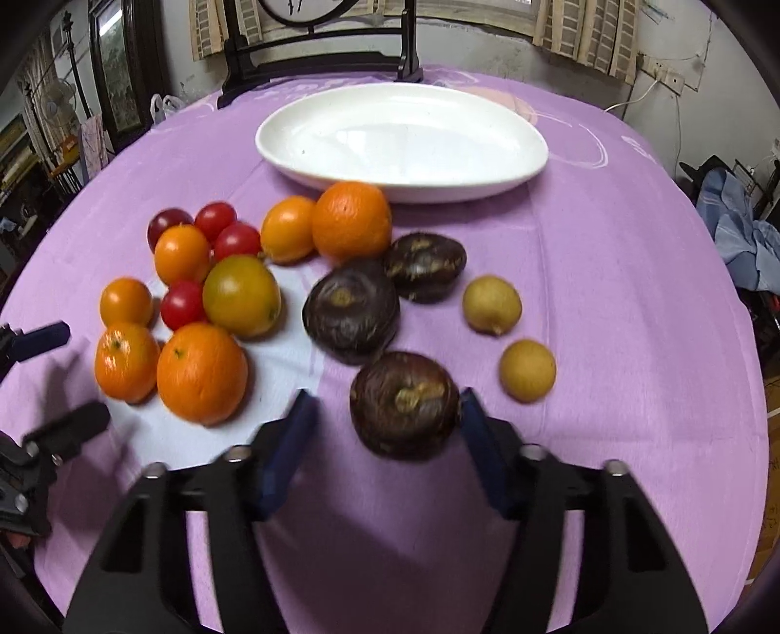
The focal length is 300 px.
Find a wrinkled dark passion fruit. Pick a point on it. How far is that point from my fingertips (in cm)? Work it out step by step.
Where the fingertips would meet: pixel (389, 401), depth ≈ 12.9 cm
Wrinkled dark passion fruit: pixel (404, 401), depth ≈ 10.3 cm
Forward = object depth - fingertip depth = 10.3 - 12.9 = -2.6 cm
Right of the fingertips ≈ 0.5 cm
Down from the fingertips ≈ -0.8 cm
Total distance = sqrt(forward^2 + right^2 + down^2) = sqrt((-2.6)^2 + 0.5^2 + (-0.8)^2) = 2.8 cm
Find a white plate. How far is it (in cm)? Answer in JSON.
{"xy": [429, 144], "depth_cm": 23.9}
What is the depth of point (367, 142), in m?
0.242
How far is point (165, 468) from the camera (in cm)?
6.1
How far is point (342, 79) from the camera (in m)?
0.389
